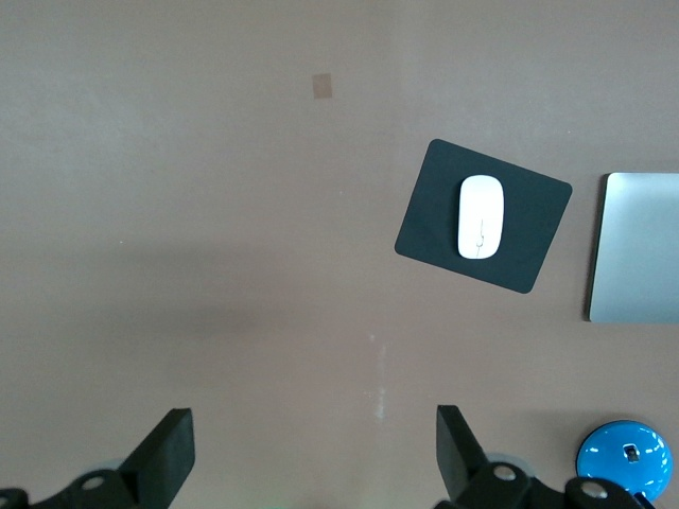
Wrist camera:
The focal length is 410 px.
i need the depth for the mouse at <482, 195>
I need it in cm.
54.1 cm or so.
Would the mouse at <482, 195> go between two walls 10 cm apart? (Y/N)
Y
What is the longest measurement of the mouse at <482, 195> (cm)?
Roughly 11.2 cm at its longest.
